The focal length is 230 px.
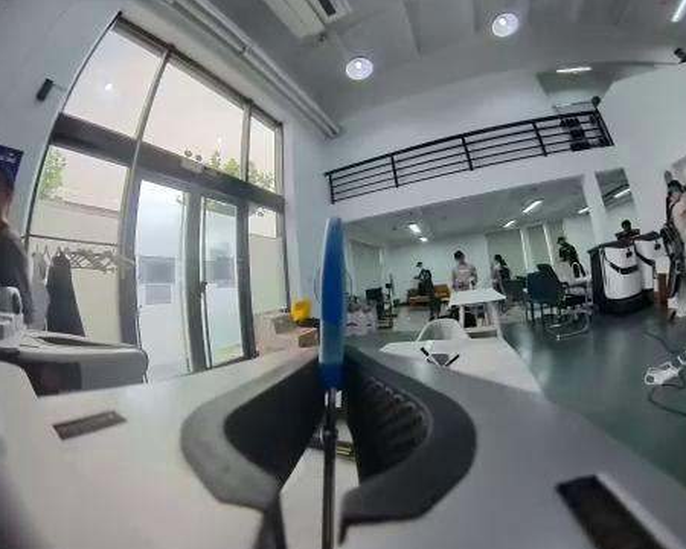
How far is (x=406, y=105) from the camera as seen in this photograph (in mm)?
4008

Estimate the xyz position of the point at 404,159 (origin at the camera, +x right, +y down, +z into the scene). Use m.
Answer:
(1.249, -2.258, 4.101)

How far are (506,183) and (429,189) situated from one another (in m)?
1.368

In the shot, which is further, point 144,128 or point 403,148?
point 403,148

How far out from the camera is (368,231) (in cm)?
586.7

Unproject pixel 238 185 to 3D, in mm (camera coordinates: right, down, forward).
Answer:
(-1553, -1284, 3023)

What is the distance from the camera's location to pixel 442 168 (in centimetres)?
381.7

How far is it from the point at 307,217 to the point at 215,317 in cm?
241.8

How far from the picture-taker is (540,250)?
545.4 centimetres

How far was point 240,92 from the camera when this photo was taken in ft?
9.704

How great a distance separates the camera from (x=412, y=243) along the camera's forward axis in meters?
6.716

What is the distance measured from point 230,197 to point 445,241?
19.068 ft

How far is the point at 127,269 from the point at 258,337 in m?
1.867

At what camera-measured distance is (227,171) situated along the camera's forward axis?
2.918m

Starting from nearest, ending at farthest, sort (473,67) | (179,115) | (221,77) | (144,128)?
(144,128)
(179,115)
(221,77)
(473,67)

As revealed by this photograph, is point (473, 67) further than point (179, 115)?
Yes

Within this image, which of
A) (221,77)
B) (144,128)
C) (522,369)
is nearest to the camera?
(522,369)

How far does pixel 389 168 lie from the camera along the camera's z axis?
4.265 metres

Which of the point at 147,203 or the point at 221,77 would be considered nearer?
the point at 147,203

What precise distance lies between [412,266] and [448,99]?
4.496 metres

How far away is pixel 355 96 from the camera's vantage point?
4399mm

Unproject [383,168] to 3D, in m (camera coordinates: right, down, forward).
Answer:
(0.845, -2.156, 4.332)

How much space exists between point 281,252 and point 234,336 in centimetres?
166.4
